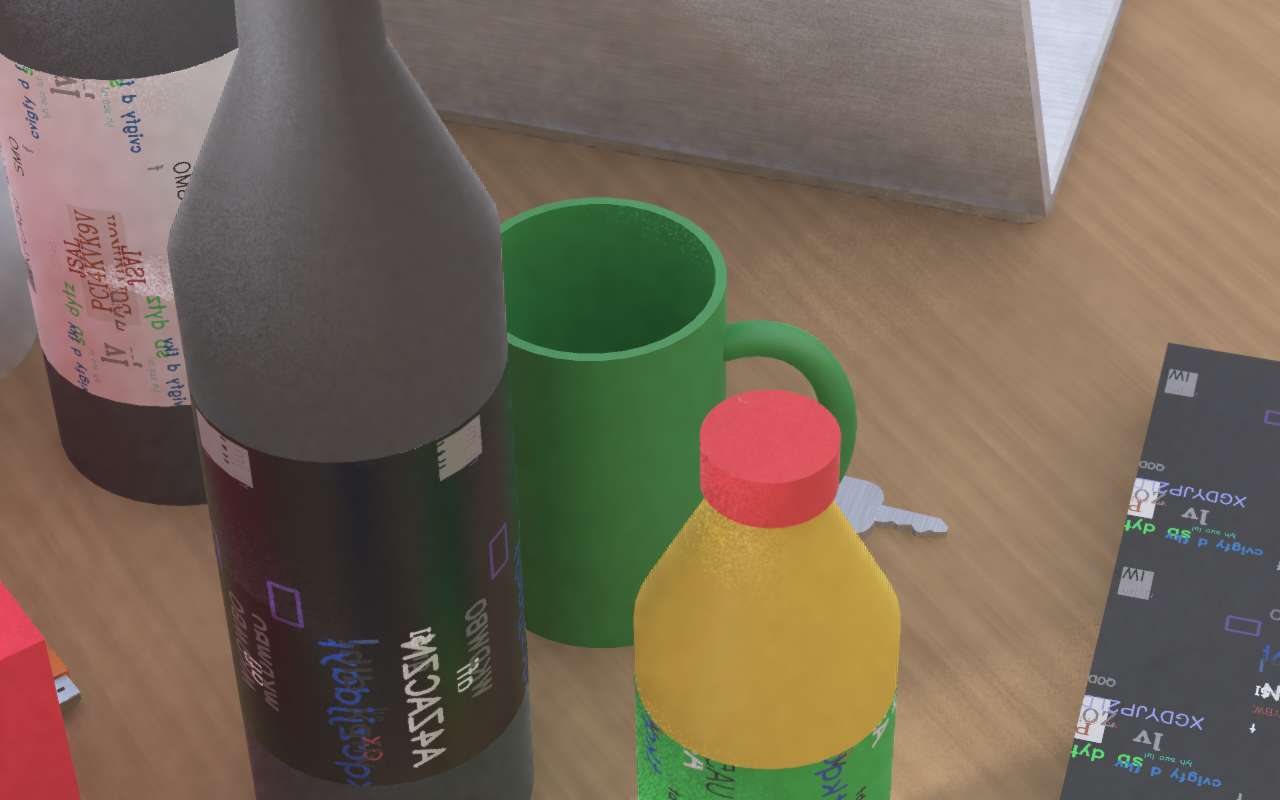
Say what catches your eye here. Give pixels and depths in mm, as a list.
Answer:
- mug (621, 407): 729 mm

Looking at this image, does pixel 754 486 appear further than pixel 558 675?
No

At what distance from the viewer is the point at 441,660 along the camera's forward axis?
675mm

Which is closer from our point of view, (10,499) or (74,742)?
(74,742)

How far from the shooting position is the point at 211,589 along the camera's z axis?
0.809 meters

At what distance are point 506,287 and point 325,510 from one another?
15.3cm

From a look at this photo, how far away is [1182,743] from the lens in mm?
726

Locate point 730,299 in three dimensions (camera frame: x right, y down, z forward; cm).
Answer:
(3.0, -3.3, 90.7)

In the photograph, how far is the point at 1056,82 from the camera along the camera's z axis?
3.208ft

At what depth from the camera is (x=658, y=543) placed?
0.766 metres

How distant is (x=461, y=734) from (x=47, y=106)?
8.12 inches

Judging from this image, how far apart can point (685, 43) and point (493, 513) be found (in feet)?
0.821

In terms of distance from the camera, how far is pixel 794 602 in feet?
1.947

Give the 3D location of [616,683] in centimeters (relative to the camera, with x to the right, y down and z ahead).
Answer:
(-0.7, 8.0, 77.7)

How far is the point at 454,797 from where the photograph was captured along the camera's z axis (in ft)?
2.325

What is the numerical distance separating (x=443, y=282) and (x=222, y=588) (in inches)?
4.83

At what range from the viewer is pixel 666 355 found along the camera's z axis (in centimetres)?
72.4

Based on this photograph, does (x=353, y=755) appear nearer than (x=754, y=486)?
No
